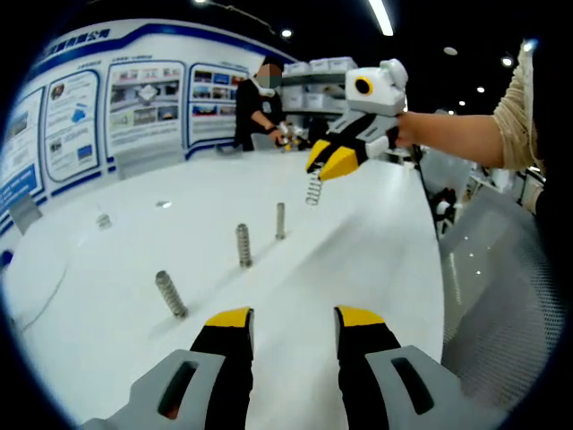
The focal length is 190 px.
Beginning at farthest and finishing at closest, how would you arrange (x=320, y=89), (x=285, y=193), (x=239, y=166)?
(x=320, y=89) → (x=239, y=166) → (x=285, y=193)

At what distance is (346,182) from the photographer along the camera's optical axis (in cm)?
64.8

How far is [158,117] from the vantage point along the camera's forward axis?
4.832 ft

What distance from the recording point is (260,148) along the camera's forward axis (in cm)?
150.0

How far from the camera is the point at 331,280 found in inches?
8.77

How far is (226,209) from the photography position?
0.396 meters

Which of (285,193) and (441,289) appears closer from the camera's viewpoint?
(441,289)

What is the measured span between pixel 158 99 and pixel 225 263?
2.183 m

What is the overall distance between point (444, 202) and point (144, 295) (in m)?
1.192

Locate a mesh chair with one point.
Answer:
[501, 270]

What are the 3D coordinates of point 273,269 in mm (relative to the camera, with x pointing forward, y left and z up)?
(239, 21, -64)

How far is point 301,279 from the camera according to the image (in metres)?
0.224

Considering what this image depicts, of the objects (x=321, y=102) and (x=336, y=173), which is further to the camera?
(x=321, y=102)

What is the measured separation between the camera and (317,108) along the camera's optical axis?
210.0 centimetres

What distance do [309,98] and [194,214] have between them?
8.528ft

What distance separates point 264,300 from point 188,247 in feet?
0.505

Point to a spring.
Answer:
(313, 188)

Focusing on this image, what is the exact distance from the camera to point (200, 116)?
1.890 meters

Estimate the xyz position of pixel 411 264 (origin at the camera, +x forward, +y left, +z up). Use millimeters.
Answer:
(245, -188, -70)
